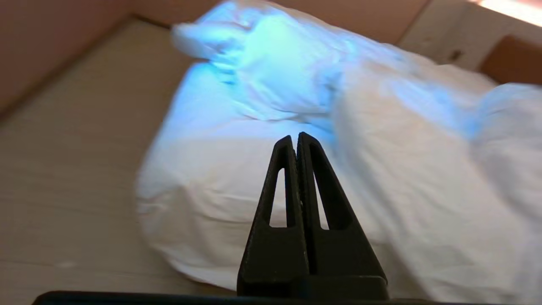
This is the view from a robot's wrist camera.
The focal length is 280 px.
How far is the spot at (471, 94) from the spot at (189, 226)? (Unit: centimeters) around 160.3 centimeters
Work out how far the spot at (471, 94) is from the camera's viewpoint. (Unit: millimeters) around 1459 millimeters
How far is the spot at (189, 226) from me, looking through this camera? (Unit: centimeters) around 55.5 centimeters
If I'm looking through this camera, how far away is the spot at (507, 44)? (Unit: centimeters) around 183.1 centimeters
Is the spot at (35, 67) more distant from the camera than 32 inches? yep
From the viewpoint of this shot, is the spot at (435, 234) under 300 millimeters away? nope
